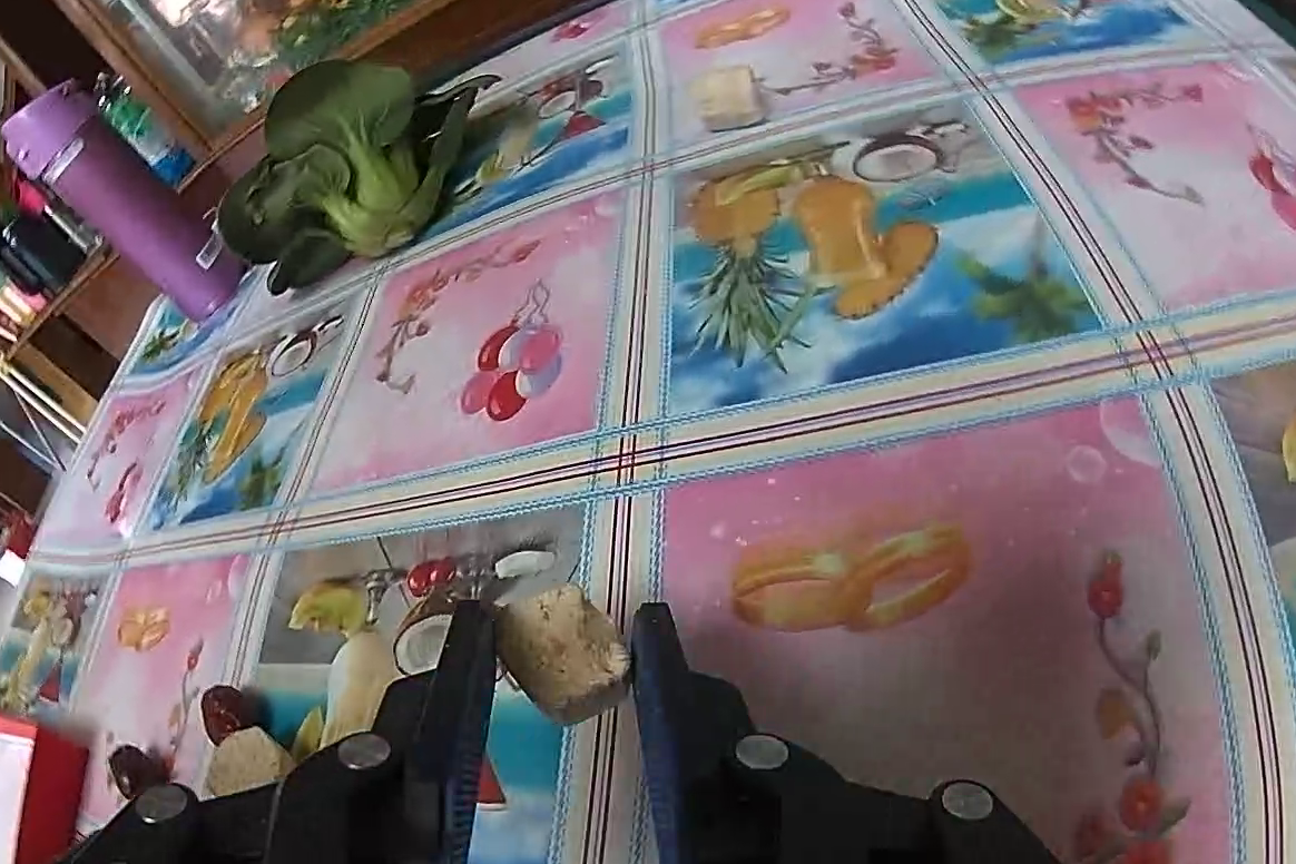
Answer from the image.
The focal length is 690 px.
* **the beige chunk at pixel (560, 647) measured width:** 0.020 m.
* **camera depth of the beige chunk at pixel (560, 647):** 0.116 m.
